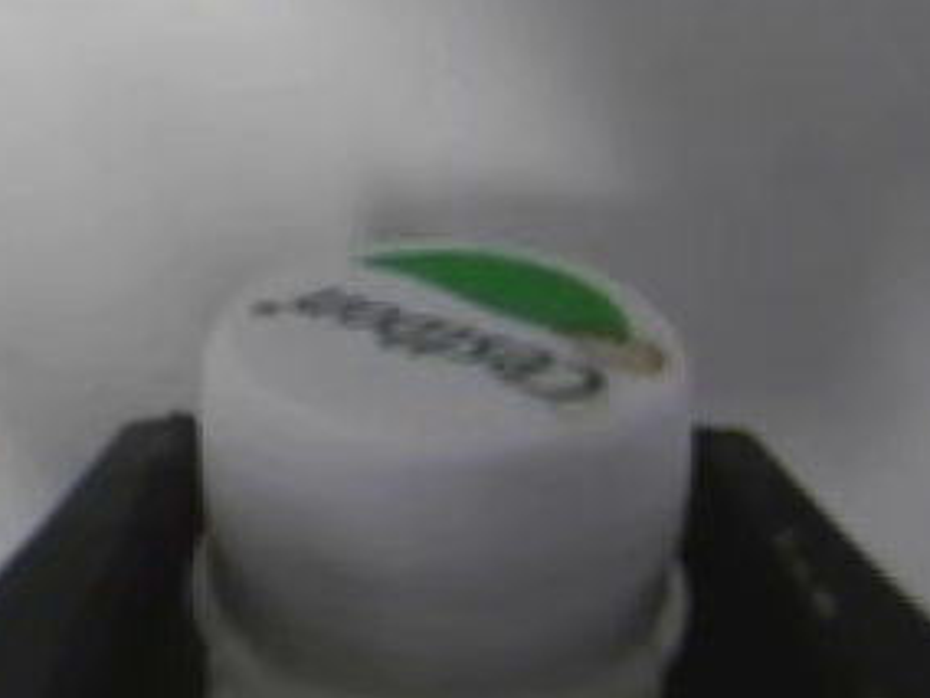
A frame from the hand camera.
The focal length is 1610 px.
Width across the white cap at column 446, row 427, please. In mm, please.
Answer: ~30 mm
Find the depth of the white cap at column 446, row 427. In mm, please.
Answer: ~95 mm
